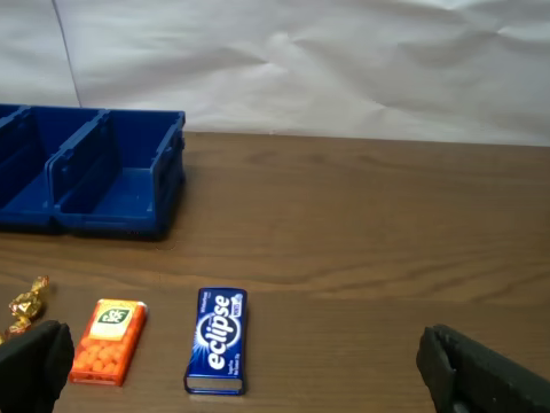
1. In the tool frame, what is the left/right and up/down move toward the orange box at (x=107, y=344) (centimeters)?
10.2 cm left, 13.4 cm down
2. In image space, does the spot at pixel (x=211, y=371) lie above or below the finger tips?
below
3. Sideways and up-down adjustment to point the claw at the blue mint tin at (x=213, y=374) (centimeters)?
2.5 cm left, 13.3 cm down
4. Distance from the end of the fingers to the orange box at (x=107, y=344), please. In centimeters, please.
20.2 cm
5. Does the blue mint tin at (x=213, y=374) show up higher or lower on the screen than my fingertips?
lower
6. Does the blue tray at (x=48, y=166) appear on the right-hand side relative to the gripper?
nope
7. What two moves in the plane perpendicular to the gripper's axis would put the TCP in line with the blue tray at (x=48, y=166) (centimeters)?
18.7 cm left, 5.3 cm down
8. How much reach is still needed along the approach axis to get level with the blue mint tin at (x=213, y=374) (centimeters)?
8.8 cm
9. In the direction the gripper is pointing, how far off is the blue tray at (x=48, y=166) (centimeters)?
24.2 cm
